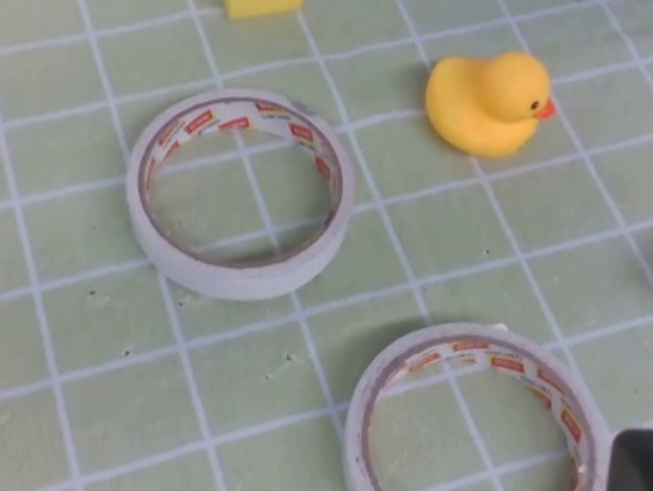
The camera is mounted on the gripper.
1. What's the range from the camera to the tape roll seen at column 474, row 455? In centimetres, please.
40.8
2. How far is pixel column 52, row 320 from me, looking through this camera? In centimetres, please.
42.2
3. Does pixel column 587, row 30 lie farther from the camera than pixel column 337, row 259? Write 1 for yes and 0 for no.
1
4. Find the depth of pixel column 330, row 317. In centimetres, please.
43.5
